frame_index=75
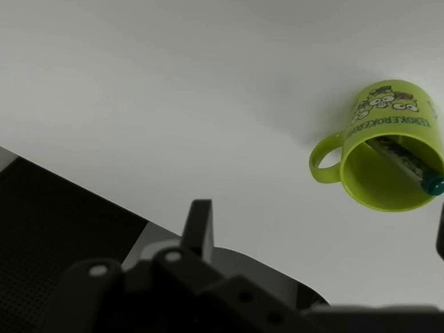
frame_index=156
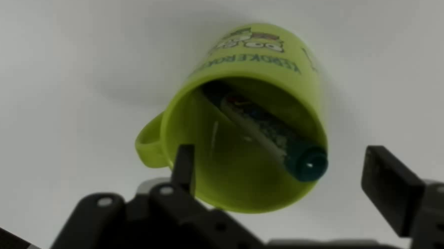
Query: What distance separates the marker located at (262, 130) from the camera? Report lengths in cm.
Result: About 17.9 cm.
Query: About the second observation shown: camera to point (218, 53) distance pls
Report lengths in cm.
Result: About 19.2 cm.
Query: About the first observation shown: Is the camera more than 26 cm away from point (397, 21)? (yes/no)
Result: Yes.
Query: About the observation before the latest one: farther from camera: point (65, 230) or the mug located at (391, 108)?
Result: Point (65, 230).
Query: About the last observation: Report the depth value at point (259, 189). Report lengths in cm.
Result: About 20.4 cm.
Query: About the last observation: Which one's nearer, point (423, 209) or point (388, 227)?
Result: Point (423, 209).
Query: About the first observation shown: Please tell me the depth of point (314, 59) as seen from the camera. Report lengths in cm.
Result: About 40.2 cm.
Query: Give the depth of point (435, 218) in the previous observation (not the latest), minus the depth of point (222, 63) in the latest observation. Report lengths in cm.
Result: 30.0 cm.
